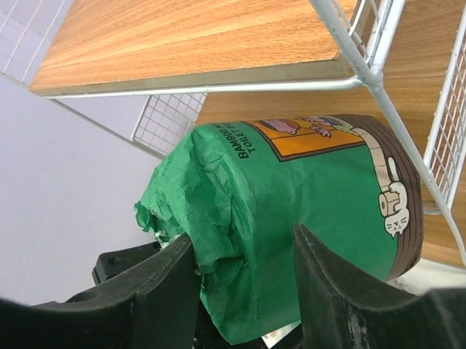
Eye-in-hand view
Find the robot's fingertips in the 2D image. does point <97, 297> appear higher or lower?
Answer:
Point <97, 297> is lower in the 2D image.
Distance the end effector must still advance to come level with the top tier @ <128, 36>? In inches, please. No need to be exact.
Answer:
About 4 in along the axis.
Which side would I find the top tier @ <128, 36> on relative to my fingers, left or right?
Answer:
Should be left.
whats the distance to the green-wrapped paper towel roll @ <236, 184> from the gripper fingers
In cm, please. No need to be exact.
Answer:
approx 3 cm
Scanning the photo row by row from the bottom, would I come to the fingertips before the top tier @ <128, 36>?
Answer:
Yes.
